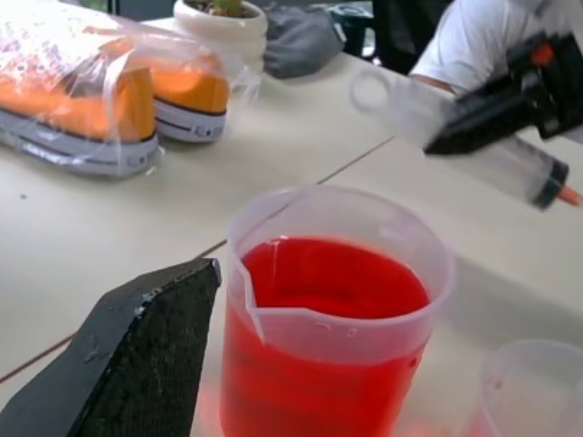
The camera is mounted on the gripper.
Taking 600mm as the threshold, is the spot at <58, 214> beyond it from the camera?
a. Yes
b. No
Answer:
b. No
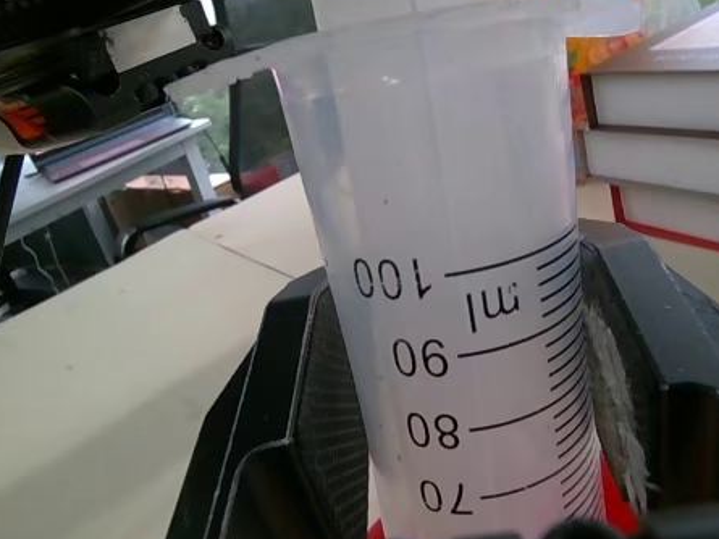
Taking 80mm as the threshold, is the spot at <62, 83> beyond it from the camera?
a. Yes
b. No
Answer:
a. Yes
